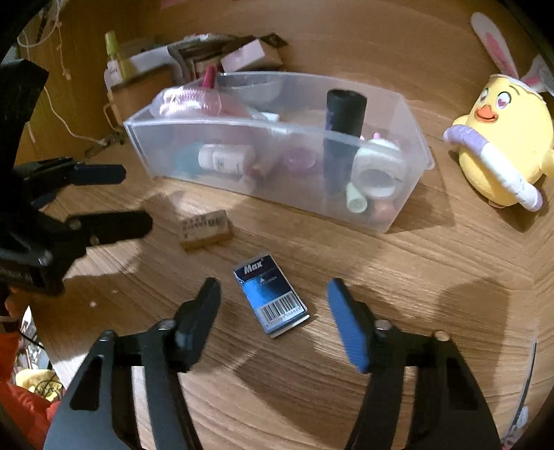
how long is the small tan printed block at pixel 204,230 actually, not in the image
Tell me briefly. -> Looks like 1.6in.
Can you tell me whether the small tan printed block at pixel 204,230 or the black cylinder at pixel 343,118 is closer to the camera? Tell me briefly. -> Should be the black cylinder.
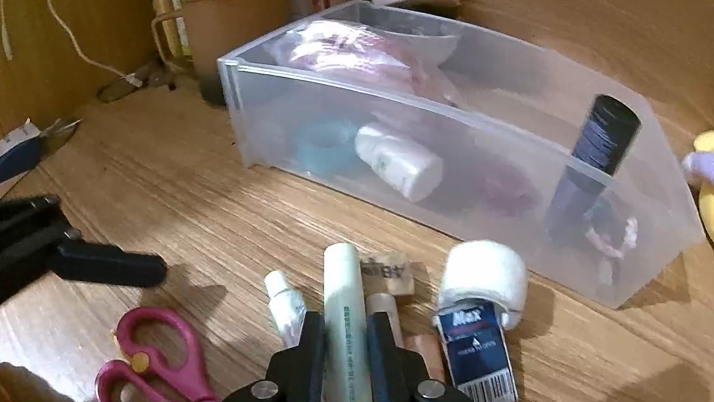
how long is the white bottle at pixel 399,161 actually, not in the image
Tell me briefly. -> Looks like 1.8in.
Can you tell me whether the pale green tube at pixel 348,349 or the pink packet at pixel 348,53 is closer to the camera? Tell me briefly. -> Should be the pale green tube.
